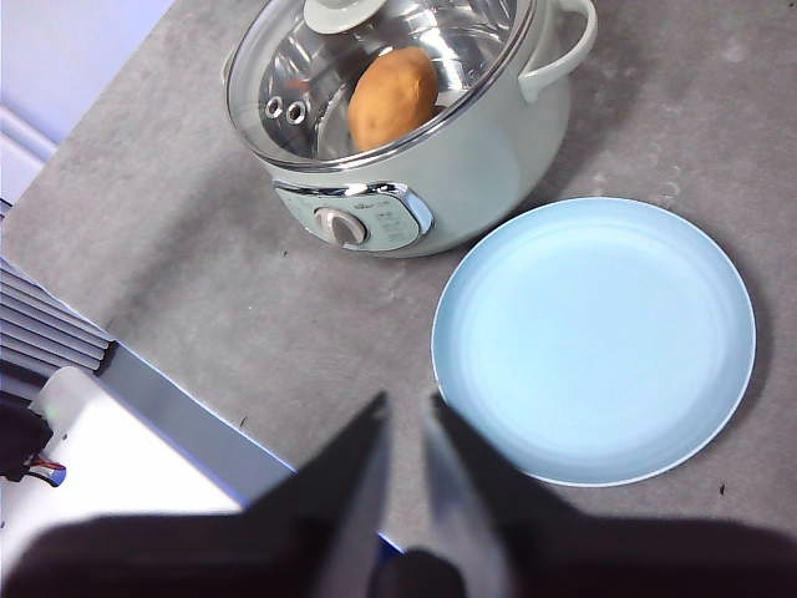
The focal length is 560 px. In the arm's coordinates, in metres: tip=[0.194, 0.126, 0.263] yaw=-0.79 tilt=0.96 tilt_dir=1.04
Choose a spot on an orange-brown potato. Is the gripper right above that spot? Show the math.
Orange-brown potato: pixel (392, 99)
Going straight down, the gripper lands at: (549, 546)
Error right in the image ≈ -0.062 m
Error up in the image ≈ 0.292 m
Image right, in the arm's axes = (cos(yaw), sin(yaw)) = (cos(-0.79), sin(-0.79)) = (0.704, -0.710)
Image up, in the arm's axes = (-sin(yaw), cos(yaw)) = (0.710, 0.704)
Move = error right * image right + error up * image up = -0.062 * (0.704, -0.710) + 0.292 * (0.710, 0.704) = (0.164, 0.250) m
New position = tip + move = (0.194, 0.126) + (0.164, 0.250) = (0.358, 0.376) m
Length of the move = sqrt(0.164^2 + 0.250^2) = 0.299 m
Lined up (within 0.02 m)? 0.299 >= 0.02, so no
